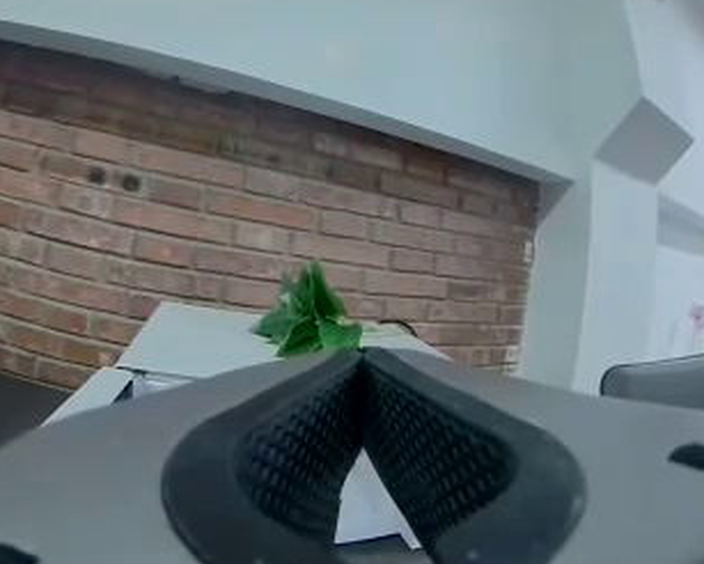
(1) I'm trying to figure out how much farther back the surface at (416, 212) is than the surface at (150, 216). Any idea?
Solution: 0.200 metres
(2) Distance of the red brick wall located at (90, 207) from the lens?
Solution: 0.570 metres
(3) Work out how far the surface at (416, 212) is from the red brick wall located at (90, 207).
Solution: 0.706 metres
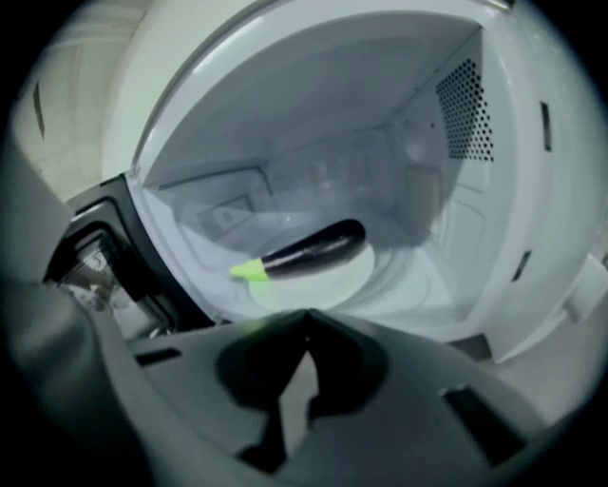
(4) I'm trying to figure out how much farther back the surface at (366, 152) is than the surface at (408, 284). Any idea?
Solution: 0.117 metres
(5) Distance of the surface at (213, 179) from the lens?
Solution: 0.199 metres
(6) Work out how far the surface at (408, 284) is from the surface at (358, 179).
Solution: 0.219 metres
